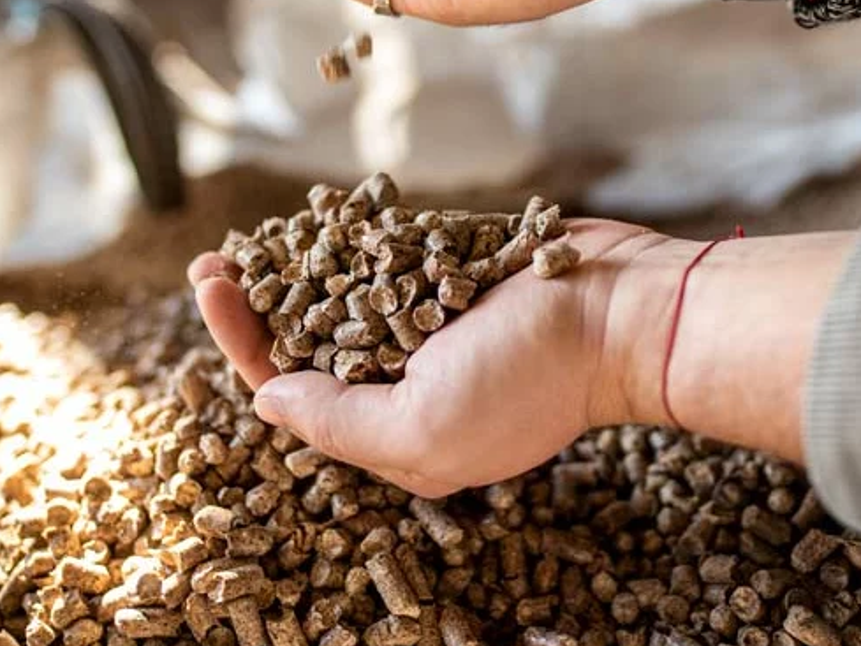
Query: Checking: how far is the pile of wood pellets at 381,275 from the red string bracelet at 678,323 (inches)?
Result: 3.7
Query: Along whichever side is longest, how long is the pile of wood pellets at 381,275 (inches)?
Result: 4.0
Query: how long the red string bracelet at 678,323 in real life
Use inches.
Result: 2.2
